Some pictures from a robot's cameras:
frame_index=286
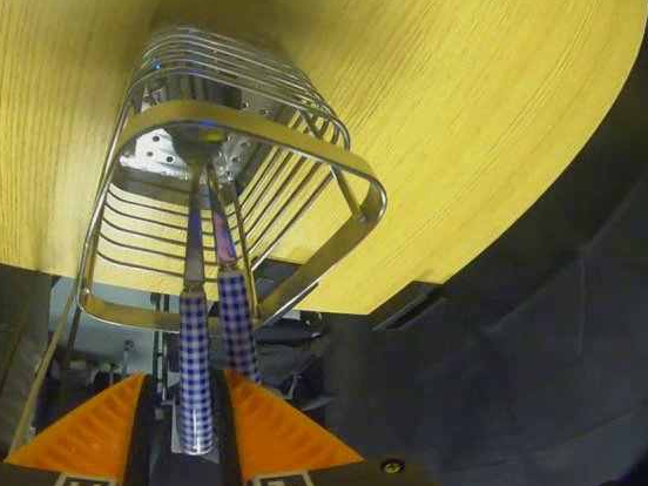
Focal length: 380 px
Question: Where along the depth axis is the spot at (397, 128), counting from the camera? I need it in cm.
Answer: around 21.9 centimetres

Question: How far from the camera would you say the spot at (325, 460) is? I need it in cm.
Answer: around 8.9 centimetres

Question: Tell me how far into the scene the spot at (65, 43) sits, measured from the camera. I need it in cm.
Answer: around 11.9 centimetres

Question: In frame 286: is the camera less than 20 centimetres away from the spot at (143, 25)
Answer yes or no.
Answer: yes

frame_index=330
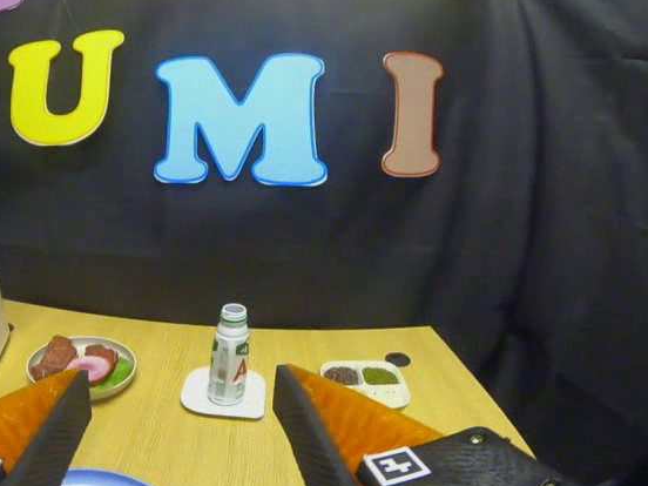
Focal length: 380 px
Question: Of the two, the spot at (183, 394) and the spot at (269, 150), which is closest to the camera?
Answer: the spot at (183, 394)

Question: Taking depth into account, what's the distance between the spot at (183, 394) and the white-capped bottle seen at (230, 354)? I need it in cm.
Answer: around 12.1 centimetres

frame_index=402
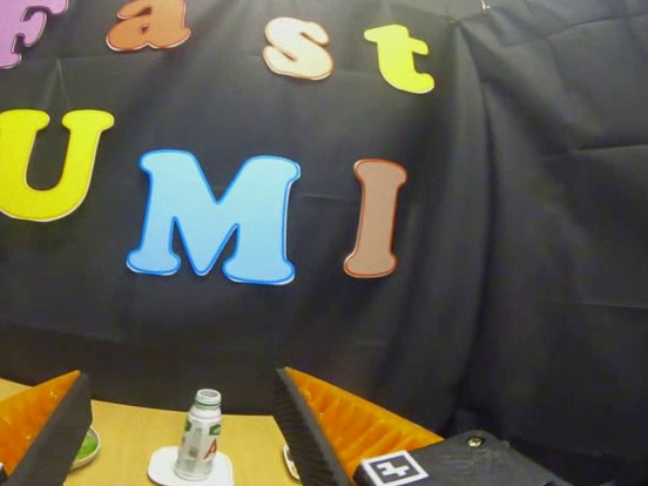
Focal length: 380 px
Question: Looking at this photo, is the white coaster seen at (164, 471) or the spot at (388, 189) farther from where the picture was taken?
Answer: the spot at (388, 189)

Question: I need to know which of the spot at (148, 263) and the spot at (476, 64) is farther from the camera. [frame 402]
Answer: the spot at (476, 64)

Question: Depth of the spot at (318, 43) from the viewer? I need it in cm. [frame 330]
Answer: around 76.0 centimetres

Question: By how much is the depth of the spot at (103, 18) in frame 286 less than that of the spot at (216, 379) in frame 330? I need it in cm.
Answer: 41.5 centimetres

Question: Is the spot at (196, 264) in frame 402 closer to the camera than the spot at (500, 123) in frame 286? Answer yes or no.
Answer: no

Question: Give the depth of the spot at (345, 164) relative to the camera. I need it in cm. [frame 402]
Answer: around 92.7 centimetres

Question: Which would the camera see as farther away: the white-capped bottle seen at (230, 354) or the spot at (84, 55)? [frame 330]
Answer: the spot at (84, 55)

